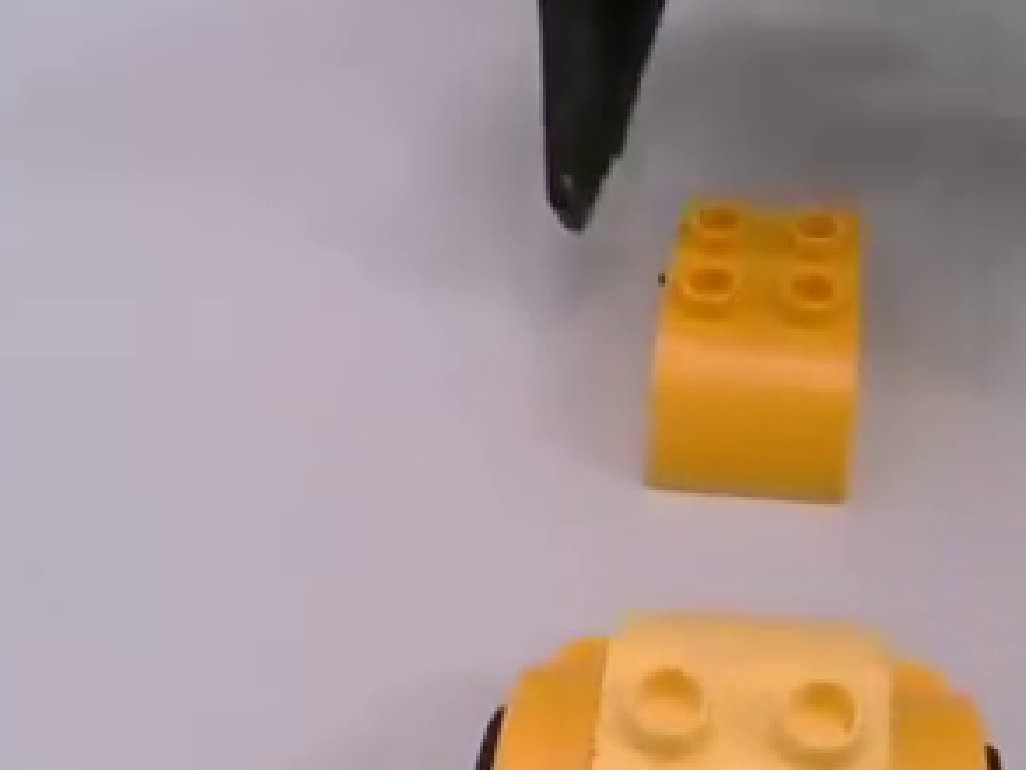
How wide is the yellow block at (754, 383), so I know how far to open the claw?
3.1 cm
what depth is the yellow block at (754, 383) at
21.1 cm
